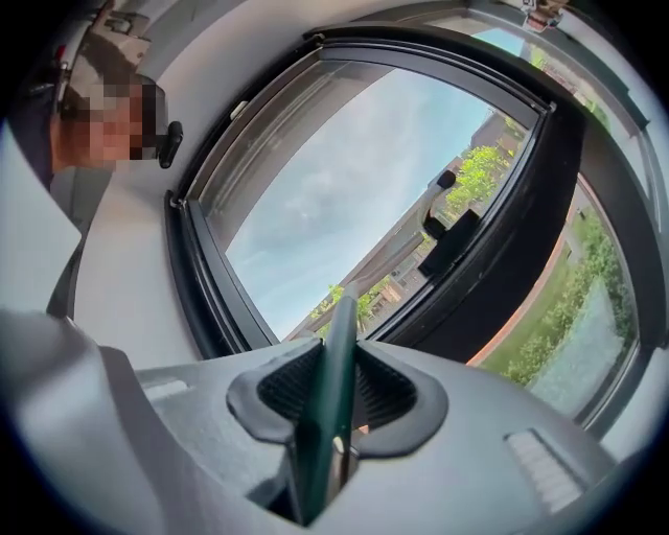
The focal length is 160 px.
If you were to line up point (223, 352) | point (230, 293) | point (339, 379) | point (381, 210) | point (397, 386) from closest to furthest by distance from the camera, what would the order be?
point (397, 386) < point (339, 379) < point (223, 352) < point (230, 293) < point (381, 210)

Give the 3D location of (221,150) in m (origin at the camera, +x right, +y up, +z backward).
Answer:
(-0.417, 0.408, -0.419)

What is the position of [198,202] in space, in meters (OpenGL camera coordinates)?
(-0.553, 0.250, -0.486)

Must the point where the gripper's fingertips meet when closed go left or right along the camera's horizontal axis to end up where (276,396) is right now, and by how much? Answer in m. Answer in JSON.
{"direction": "left", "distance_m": 0.019}

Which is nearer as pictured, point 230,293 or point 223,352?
point 223,352

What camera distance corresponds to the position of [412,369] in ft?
0.185

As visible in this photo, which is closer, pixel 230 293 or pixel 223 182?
pixel 230 293

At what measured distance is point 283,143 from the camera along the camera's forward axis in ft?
1.496

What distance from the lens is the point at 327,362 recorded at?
85 mm

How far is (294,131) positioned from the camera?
44.4 centimetres

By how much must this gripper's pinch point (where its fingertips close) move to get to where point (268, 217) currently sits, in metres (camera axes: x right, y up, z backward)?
(-0.238, 0.219, -0.413)

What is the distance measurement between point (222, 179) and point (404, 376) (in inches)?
29.56

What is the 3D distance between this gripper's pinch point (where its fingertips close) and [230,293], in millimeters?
355

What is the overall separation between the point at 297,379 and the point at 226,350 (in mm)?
297

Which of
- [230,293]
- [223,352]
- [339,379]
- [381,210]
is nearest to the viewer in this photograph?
[339,379]

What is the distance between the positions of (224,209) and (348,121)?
562mm

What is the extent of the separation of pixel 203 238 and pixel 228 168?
29.8cm

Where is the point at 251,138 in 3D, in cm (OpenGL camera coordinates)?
(-32.0, 46.8, -45.2)

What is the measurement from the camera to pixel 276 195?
507 mm

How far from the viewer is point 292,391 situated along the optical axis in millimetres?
65

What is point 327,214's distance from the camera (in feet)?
1.594

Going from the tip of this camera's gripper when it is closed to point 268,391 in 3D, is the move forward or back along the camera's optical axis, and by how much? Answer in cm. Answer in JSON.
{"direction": "back", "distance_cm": 5.8}

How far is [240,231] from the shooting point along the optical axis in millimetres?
544

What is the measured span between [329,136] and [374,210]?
0.313m

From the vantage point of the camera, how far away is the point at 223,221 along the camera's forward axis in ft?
1.738

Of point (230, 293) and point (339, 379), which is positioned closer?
point (339, 379)

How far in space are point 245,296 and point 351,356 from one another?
0.382m
